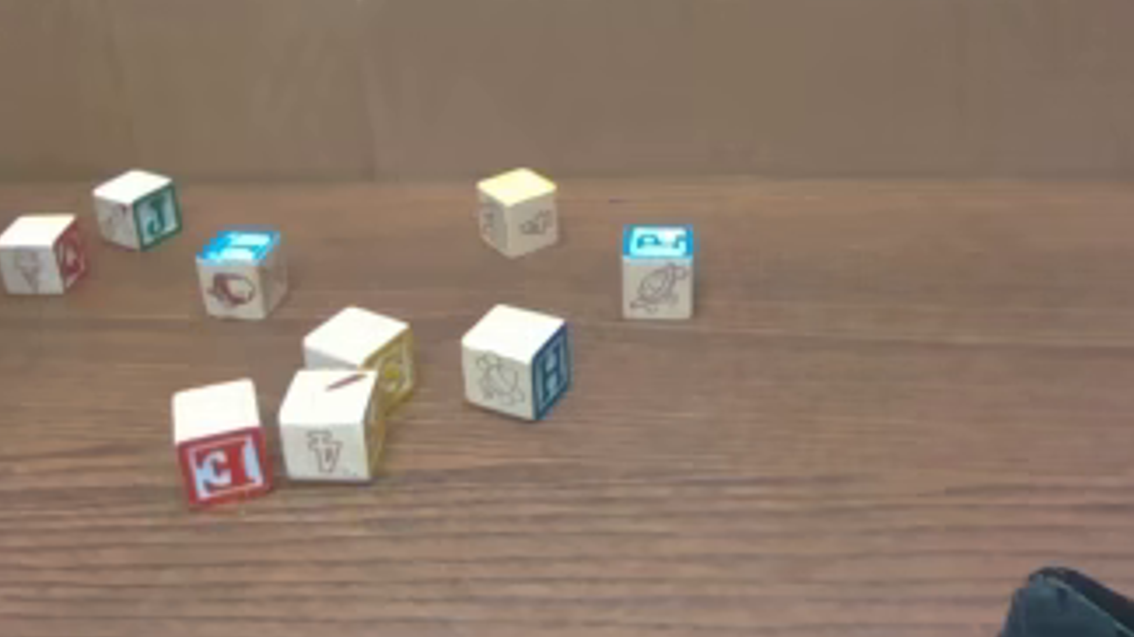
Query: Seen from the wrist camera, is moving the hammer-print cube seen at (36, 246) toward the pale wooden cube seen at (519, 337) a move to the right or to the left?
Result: Right
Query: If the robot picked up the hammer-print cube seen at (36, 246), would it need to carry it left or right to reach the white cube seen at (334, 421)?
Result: Right
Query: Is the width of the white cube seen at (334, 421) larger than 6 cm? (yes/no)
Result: No
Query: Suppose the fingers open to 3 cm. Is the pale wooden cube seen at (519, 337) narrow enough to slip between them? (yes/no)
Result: No
